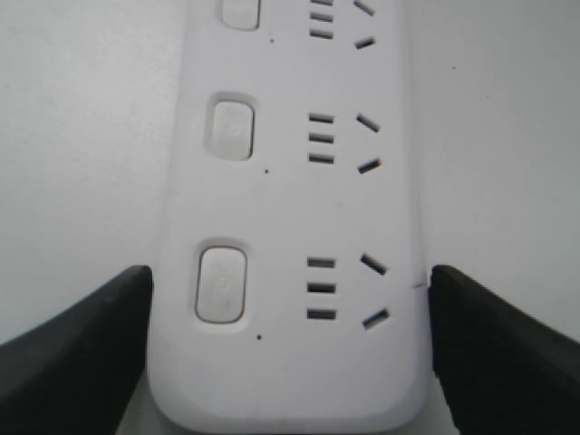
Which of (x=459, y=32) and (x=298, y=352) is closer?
(x=298, y=352)

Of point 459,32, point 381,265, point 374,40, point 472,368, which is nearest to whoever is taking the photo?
point 472,368

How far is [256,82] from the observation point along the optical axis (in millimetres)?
127

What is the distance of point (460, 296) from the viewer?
0.332ft

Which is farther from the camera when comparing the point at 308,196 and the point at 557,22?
the point at 557,22

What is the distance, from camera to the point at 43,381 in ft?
0.23

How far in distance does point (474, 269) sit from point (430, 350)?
49 millimetres

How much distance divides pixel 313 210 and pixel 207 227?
0.091 ft

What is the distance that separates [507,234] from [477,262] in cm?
1.7

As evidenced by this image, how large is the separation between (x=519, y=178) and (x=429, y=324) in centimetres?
8.2

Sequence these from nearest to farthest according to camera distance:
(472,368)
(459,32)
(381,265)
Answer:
(472,368) → (381,265) → (459,32)

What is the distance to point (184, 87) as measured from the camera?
12.4 cm

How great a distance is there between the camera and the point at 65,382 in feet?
0.25

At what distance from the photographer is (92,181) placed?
133mm

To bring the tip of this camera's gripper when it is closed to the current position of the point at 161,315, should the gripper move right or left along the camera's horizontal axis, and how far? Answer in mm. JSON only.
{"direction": "left", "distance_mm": 31}

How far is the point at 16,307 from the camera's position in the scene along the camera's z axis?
11.9cm

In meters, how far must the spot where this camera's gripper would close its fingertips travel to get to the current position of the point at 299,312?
0.01

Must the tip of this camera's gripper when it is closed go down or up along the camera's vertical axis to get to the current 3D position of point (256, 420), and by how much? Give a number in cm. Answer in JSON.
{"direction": "down", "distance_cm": 1.8}

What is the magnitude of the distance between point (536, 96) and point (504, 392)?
0.14 m

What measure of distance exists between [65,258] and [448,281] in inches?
4.01

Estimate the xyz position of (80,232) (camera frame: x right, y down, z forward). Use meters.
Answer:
(-0.059, 0.010, 0.128)

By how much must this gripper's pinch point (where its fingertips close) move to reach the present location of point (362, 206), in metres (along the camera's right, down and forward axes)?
(0.018, -0.029, 0.002)

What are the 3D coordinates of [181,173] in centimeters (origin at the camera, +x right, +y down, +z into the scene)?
(-2.8, -0.6, 11.6)

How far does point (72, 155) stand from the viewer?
0.440 feet

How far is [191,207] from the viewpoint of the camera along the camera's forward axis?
0.11 m

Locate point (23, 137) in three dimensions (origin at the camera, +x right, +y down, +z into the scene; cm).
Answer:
(-7.8, -1.8, 13.3)
